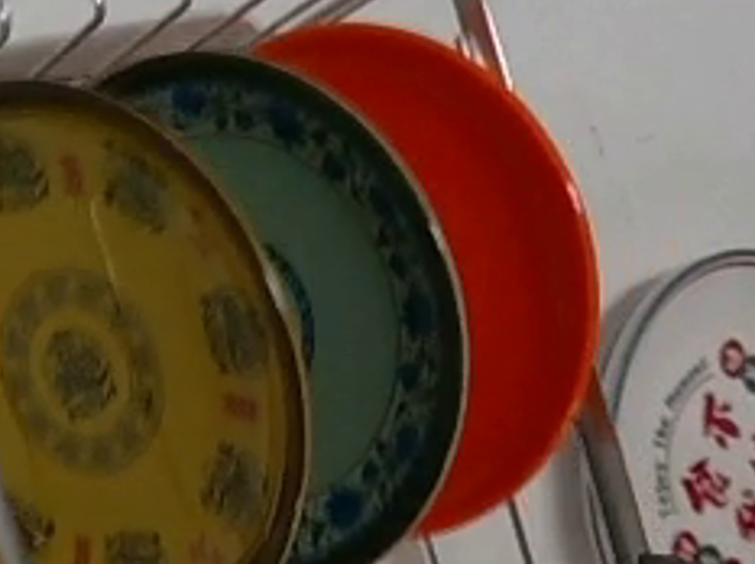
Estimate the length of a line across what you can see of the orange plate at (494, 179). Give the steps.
True size ≈ 12.6 cm
Opposite edges: (387, 27), (537, 469)
Apparent size = √((537 − 387)² + (469 − 27)²) = 467 px
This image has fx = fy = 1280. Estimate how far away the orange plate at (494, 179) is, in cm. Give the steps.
Depth = focal length × true size ÷ apparent size = 1280 × 12.6 ÷ 467 = 34.5 cm
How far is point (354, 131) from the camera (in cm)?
30.7
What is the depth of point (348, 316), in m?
0.336
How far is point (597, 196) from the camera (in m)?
0.571
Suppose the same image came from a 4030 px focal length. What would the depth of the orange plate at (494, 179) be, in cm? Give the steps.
Depth = focal length × true size ÷ apparent size = 4030 × 12.6 ÷ 467 = 108.7 cm
